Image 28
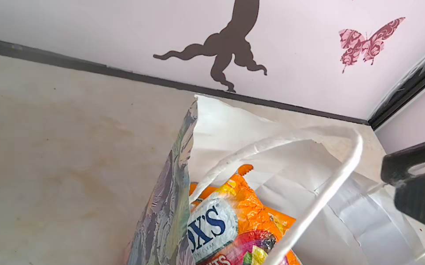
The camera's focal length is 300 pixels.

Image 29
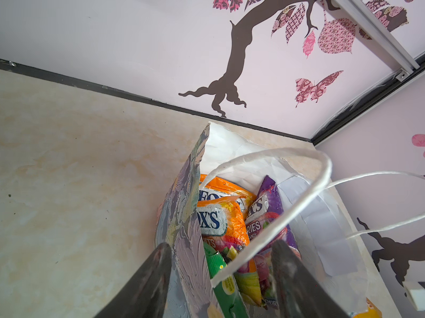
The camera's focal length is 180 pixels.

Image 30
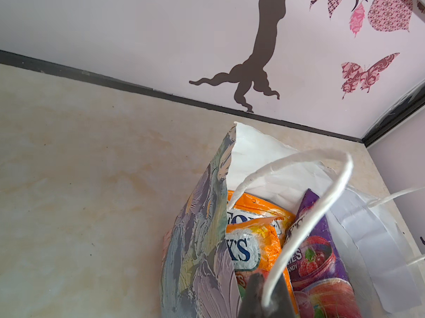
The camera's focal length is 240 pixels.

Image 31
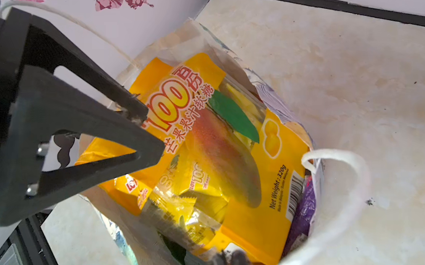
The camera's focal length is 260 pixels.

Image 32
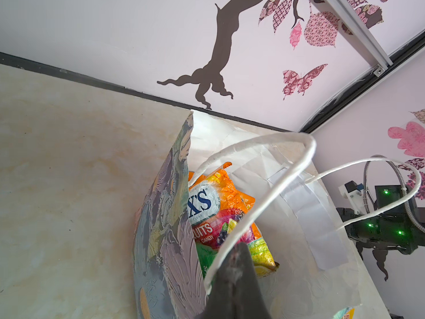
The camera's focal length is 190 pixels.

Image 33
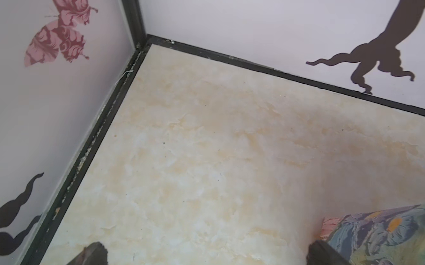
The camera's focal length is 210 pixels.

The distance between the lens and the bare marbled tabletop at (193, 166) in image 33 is 44.4 cm.
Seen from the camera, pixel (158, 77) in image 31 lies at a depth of 23.7 cm.
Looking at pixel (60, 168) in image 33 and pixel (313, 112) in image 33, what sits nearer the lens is pixel (60, 168) in image 33.
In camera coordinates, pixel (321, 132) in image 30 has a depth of 78.3 cm.
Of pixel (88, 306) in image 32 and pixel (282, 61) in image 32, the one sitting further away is pixel (282, 61) in image 32.
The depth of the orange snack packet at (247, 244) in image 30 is 22.0 cm.
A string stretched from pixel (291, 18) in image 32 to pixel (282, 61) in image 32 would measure 12.8 cm.
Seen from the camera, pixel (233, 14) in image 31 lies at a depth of 61.8 cm.
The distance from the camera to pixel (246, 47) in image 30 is 52.1 cm.
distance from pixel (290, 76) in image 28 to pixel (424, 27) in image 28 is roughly 36.6 cm
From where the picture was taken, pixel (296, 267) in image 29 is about 7.3 cm away.
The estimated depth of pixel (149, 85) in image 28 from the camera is 57.4 cm.
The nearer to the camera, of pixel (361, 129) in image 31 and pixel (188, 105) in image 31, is pixel (188, 105) in image 31.
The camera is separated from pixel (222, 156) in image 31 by 20.2 cm.
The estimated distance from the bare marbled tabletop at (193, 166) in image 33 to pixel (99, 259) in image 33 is 35.6 cm.
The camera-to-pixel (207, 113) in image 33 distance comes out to 50.2 cm.
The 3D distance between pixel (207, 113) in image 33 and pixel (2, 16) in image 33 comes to 36.3 cm.
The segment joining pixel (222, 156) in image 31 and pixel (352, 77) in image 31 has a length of 33.5 cm.
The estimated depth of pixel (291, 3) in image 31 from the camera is 54.9 cm.
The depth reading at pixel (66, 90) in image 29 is 41.9 cm.
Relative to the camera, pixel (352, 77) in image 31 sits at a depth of 42.0 cm.
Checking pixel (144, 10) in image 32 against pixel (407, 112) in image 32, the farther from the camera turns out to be pixel (407, 112) in image 32.
